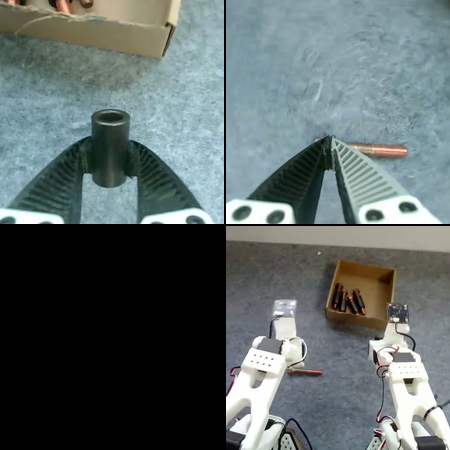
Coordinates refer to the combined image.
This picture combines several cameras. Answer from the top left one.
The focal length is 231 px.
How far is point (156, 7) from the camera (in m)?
0.174
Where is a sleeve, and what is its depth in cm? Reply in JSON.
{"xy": [110, 147], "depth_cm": 10.9}
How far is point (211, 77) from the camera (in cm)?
16.6
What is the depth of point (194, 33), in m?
0.171
